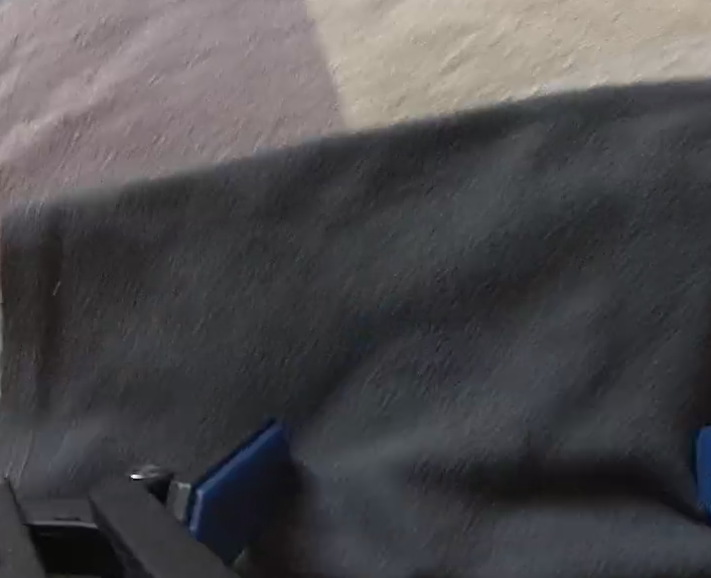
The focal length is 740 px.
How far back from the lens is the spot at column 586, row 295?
Depth: 15.6 centimetres.
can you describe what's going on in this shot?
a piece of dark grey fabric is spread over a paler surface that's part mauve-grey and part cream. black gripper parts with a blue pad poke in at the bottom left, and a bit more blue shows at the right edge.
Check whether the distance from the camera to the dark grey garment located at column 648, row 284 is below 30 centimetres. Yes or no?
Yes
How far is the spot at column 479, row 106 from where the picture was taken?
17.9 centimetres.
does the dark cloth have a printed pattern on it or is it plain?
it looks plain, with just some soft folds and creases.
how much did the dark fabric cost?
i can't tell what it cost from a photo.
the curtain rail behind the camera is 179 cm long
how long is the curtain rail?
179 cm
